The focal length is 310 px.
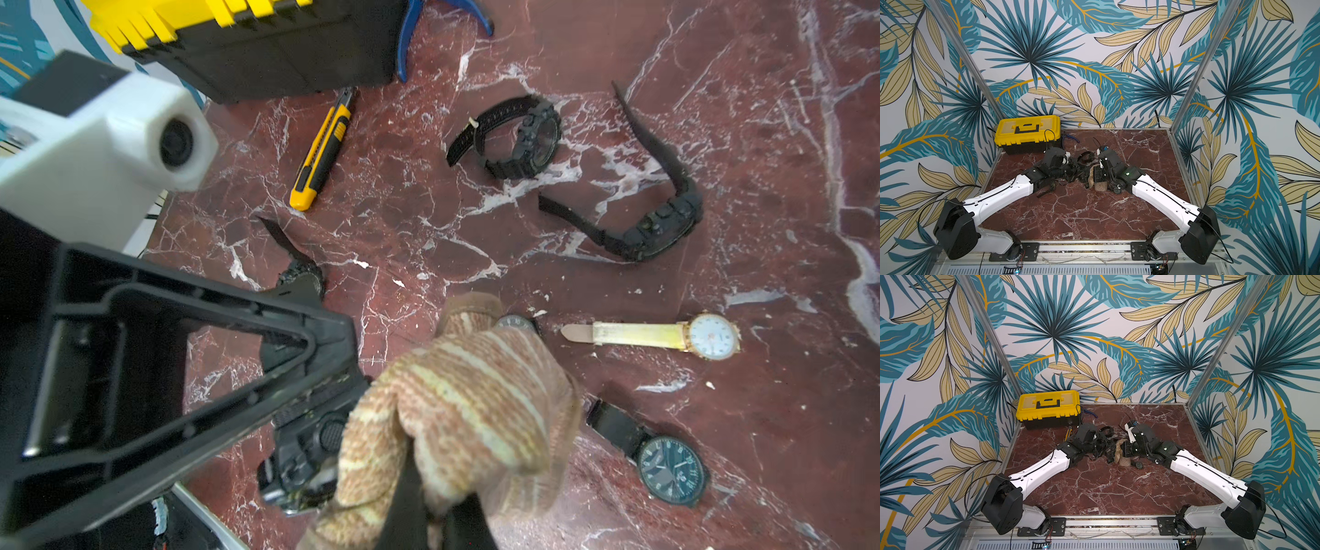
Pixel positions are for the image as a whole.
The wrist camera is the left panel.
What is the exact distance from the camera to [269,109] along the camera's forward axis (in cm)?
46.8

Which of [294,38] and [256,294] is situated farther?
[294,38]

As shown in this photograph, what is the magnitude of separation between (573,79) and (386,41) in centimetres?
21.4

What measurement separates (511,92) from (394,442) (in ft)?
1.13

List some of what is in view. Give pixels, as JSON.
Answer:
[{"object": "watch", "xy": [303, 275]}]

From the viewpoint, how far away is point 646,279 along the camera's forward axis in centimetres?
25.0

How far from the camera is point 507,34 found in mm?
346

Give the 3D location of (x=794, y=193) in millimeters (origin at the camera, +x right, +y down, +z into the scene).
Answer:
(269, -54, 229)

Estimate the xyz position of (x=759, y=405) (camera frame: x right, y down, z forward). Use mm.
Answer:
(225, 86, 211)

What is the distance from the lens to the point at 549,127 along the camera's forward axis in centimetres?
26.9

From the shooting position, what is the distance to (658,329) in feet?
0.75

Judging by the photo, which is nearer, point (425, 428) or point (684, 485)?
point (425, 428)

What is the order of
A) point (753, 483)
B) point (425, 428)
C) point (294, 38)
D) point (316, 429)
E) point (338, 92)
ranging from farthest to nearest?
point (338, 92)
point (294, 38)
point (753, 483)
point (316, 429)
point (425, 428)

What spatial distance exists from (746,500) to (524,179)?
27.2 centimetres

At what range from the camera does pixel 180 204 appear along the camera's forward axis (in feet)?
1.64

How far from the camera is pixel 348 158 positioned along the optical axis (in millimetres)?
391

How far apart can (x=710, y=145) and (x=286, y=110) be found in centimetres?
50.0

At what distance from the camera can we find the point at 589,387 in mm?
249
